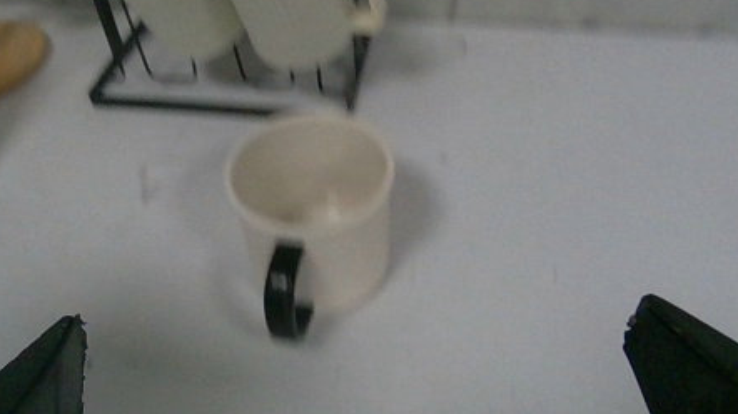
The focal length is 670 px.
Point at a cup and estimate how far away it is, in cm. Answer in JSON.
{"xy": [311, 177], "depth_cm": 44.9}
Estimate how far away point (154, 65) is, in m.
0.59
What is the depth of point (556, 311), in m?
0.38
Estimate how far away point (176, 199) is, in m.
0.48
